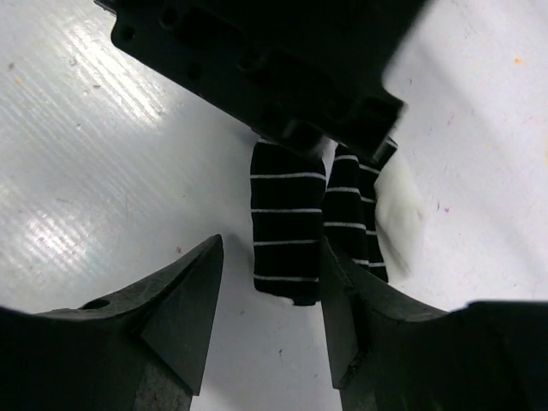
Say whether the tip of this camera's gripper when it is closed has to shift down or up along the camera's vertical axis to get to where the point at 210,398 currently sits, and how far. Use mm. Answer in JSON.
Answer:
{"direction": "down", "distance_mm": 77}

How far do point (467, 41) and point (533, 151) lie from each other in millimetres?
88

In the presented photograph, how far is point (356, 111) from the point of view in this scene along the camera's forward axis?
0.211ft

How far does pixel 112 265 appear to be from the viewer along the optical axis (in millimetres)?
153

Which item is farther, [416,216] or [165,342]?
[416,216]

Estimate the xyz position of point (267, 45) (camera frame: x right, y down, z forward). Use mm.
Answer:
(-3, -31, 65)

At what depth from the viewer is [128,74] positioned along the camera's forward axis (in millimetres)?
158

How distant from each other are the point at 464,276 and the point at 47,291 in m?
0.226

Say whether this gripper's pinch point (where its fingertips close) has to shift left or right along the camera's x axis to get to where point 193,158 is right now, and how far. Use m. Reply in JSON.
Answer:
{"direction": "left", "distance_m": 0.038}

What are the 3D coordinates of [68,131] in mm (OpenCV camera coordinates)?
(-96, -33, 150)

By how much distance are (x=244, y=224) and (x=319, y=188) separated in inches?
1.69

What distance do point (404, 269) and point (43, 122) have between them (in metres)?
0.199

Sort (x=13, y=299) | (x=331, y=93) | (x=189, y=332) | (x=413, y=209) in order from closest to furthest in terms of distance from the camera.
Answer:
(x=331, y=93) < (x=189, y=332) < (x=13, y=299) < (x=413, y=209)

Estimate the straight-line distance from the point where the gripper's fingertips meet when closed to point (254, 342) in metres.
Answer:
0.056

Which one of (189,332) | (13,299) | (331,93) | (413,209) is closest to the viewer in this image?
(331,93)

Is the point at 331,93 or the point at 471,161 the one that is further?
the point at 471,161

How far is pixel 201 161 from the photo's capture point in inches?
6.55

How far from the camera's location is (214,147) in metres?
0.169

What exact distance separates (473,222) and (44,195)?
0.236 m

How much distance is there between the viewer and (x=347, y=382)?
0.083 m

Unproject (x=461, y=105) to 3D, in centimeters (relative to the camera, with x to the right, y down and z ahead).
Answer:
(11.6, -6.3, 21.4)

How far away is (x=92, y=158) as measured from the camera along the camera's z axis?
153mm

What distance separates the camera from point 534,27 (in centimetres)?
23.5

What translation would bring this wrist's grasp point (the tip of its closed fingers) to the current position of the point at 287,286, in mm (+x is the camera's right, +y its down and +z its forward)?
(8, 20, 8)

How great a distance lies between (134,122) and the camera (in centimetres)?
15.8

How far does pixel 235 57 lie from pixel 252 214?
96mm

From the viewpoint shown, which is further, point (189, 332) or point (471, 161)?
point (471, 161)
